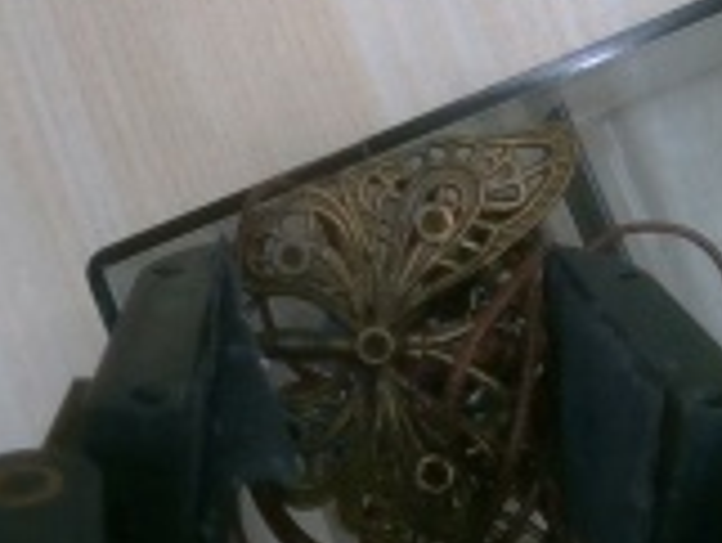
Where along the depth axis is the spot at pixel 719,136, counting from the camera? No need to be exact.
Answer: 154mm
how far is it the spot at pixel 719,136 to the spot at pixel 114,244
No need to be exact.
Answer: 95mm
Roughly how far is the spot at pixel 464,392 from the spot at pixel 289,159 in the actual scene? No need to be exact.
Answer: 67mm
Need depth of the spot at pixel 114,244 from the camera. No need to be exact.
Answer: 150mm
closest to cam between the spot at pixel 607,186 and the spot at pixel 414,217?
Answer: the spot at pixel 414,217
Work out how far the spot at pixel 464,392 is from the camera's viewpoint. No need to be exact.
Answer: 102mm
